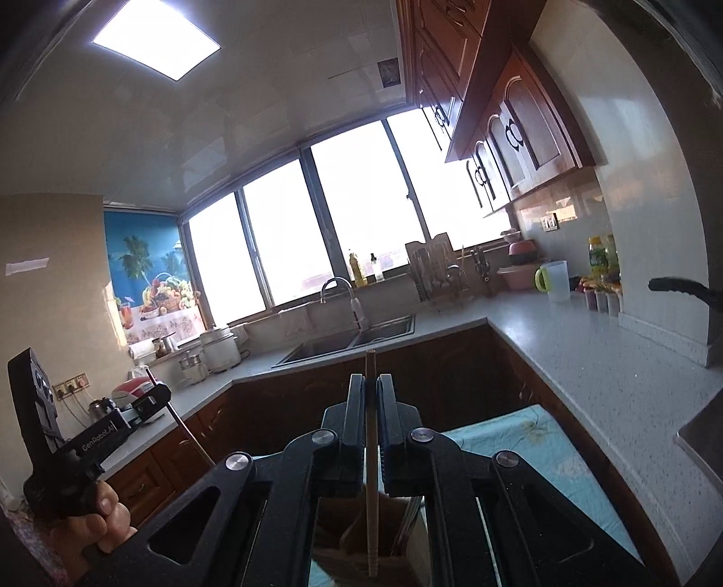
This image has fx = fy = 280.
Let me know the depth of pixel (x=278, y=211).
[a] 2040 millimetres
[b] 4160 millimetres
[a]
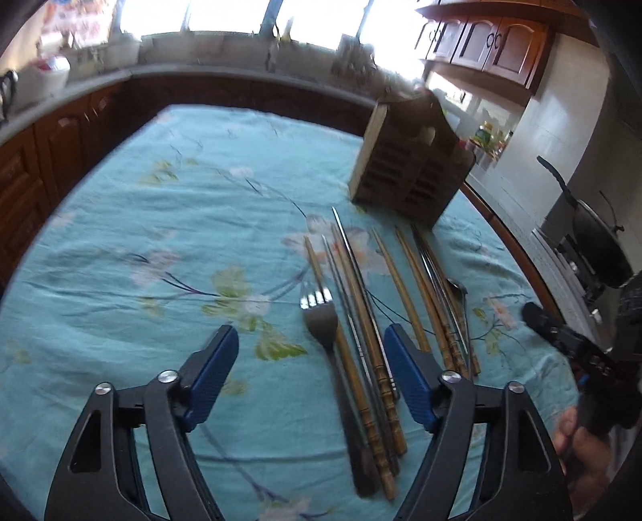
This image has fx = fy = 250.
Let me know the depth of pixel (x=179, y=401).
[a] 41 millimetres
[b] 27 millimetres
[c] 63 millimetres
[c]
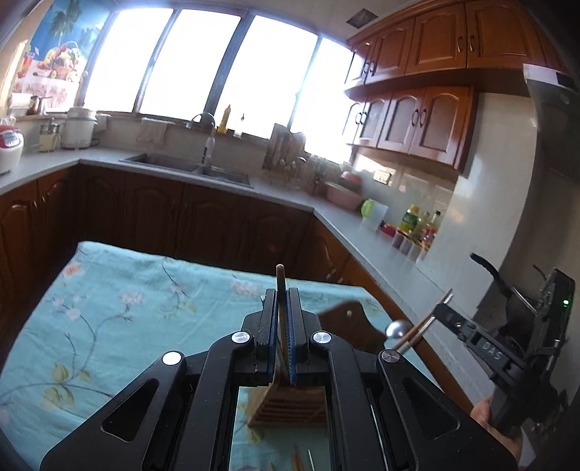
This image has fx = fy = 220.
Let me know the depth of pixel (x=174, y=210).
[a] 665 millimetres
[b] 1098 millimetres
[b]
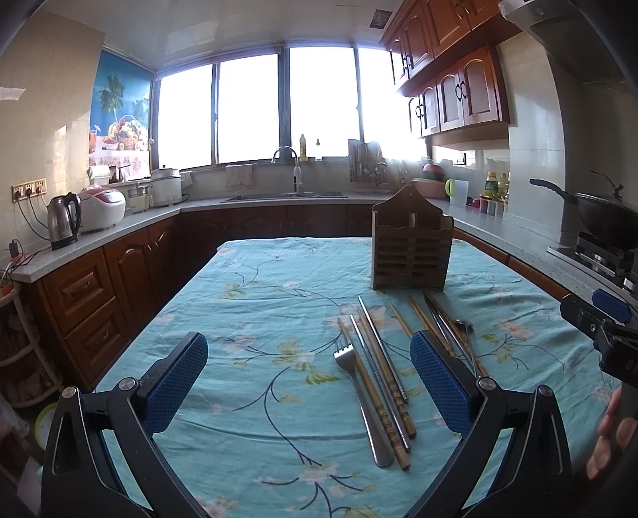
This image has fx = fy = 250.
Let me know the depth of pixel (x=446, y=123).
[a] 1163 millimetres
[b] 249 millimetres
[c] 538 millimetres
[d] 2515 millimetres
[a]
